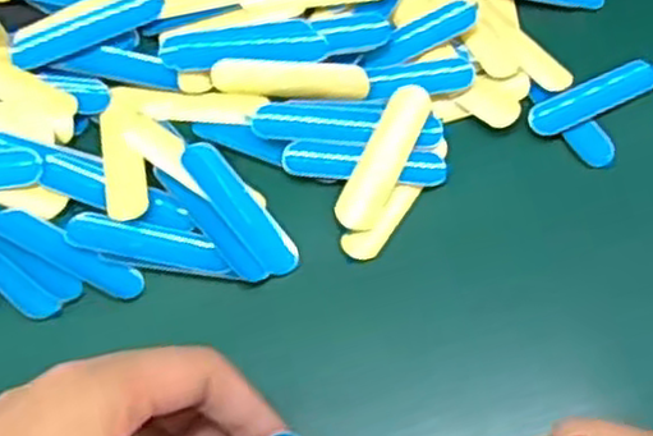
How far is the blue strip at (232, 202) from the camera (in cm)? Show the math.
Edge pixels: (189, 144), (289, 273)
Physical size ≈ 6.2 cm
Size in pixels = √((289 − 189)² + (273 − 144)²) = 163 px
Focal length ≈ 880 px
Depth = focal length × physical size / size in pixels = 880 × 6.2 / 163 = 33.5 cm
